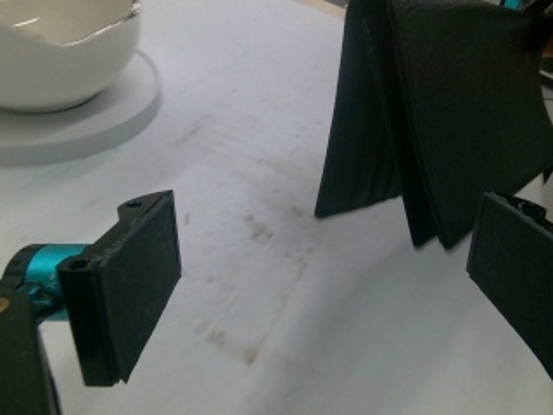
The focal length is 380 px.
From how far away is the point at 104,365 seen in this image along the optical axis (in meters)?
0.07

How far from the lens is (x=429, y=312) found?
8.08 inches

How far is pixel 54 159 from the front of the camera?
0.23 metres

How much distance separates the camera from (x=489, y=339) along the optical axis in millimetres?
200

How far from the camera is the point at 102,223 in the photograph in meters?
0.21

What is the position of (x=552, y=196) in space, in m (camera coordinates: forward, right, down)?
(1.534, 1.168, -0.048)

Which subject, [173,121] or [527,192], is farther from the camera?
[527,192]

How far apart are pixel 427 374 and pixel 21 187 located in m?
0.24

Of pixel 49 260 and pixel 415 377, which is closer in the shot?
pixel 49 260

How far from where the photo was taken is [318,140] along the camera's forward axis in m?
0.30

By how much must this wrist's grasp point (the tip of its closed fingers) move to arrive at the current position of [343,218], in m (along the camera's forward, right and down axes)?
(0.130, 0.030, 0.000)

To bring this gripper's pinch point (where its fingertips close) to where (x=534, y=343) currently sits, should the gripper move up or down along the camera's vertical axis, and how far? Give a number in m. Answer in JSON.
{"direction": "down", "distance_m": 0.021}

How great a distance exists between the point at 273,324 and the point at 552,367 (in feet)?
0.42

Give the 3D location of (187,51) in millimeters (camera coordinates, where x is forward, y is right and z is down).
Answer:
(364, -86, -151)

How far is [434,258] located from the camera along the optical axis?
0.23m

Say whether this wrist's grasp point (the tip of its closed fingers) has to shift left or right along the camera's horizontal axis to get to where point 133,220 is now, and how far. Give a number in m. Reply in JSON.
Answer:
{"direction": "left", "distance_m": 0.047}

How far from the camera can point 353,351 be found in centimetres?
18.1

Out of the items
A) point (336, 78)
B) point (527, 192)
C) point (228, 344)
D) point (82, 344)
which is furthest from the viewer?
point (336, 78)

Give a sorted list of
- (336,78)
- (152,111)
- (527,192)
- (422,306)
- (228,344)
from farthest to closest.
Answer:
(336,78) → (527,192) → (152,111) → (422,306) → (228,344)

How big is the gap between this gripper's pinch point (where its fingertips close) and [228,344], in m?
0.09

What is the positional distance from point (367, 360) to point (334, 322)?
0.078 ft

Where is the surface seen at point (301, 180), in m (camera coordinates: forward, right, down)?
(0.263, 0.018, -0.019)

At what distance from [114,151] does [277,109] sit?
0.14 meters

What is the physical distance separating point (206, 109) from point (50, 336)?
0.20m

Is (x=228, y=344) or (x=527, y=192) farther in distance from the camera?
(x=527, y=192)

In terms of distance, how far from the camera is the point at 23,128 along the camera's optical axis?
0.23 meters
